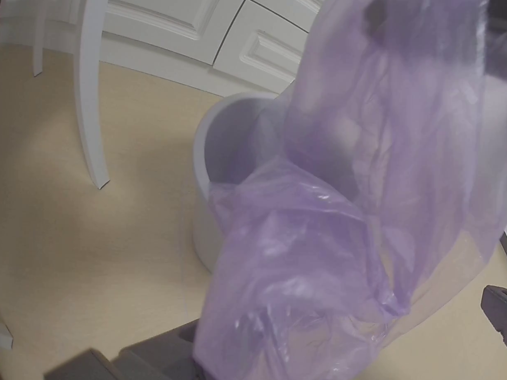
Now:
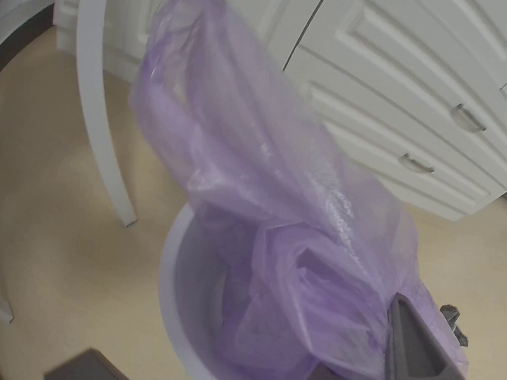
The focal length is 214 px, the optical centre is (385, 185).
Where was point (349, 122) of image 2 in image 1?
[292, 66]
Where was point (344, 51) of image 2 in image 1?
[289, 3]
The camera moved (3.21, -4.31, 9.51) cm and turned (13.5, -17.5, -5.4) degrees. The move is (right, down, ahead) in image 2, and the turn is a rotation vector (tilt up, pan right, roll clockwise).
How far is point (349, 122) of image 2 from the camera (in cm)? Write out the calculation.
Match in image 1: (292, 66)
Lens distortion: too large to triangulate
Depth ≈ 47.5 cm
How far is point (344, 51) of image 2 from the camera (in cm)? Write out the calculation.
Match in image 1: (289, 3)
Lens distortion: too large to triangulate
Depth ≈ 35.3 cm
